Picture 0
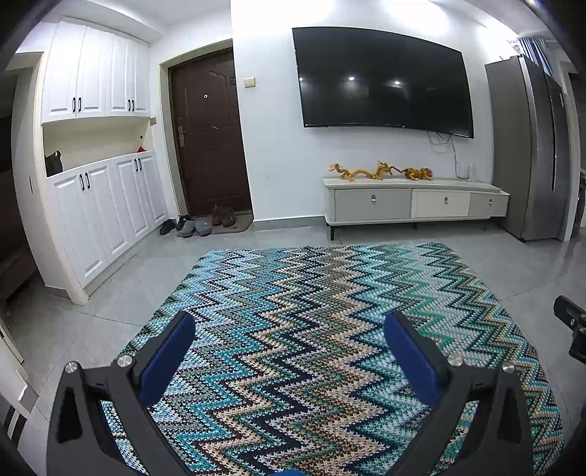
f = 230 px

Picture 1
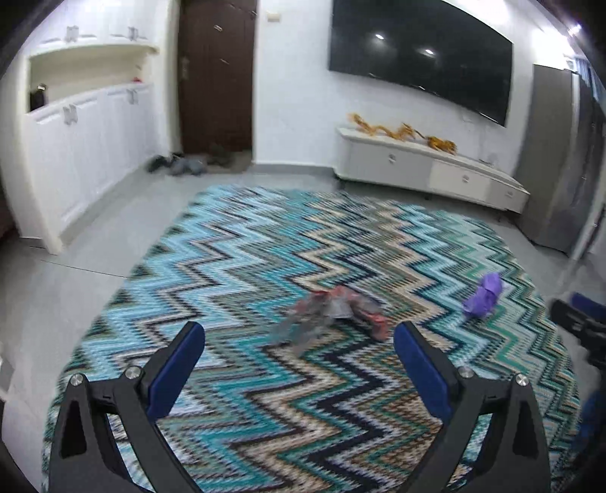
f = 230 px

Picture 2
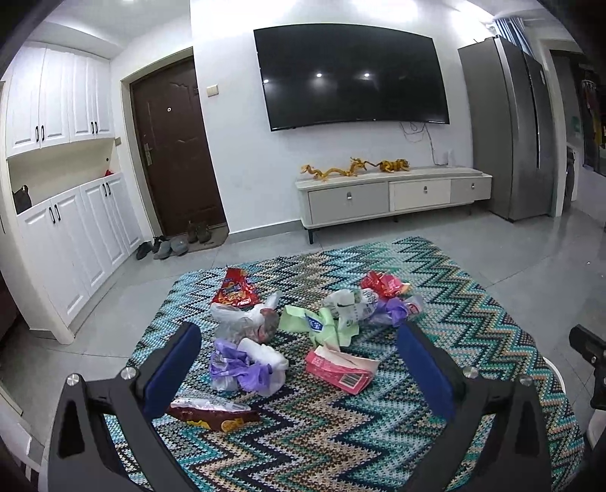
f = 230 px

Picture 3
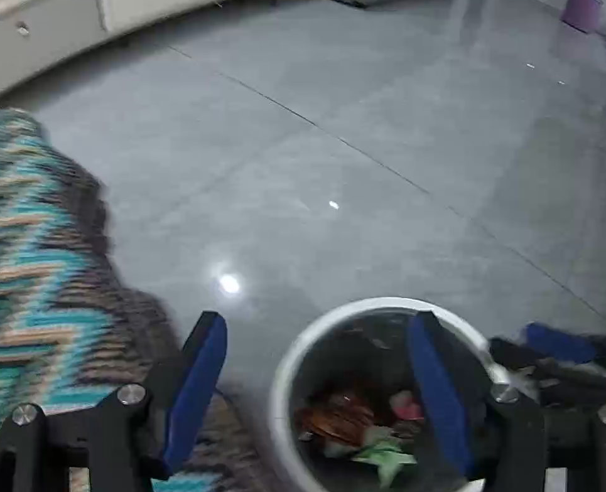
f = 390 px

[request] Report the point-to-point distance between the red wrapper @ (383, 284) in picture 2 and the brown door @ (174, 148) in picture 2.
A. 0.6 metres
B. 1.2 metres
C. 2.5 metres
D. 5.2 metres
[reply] C
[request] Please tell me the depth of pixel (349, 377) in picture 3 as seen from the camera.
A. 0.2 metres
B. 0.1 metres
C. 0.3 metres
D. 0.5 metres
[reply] D
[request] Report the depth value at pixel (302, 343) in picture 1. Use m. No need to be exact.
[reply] 0.2 metres
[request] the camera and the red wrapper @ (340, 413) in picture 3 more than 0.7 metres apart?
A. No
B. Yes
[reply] A
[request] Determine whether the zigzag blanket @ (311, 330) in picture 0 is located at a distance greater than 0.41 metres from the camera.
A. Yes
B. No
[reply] B
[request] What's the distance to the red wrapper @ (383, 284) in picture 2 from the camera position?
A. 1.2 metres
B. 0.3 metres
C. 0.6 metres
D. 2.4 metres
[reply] B
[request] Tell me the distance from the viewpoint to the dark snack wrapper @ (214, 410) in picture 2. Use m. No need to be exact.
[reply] 0.2 metres
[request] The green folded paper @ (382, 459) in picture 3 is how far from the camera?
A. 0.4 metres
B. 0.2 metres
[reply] A
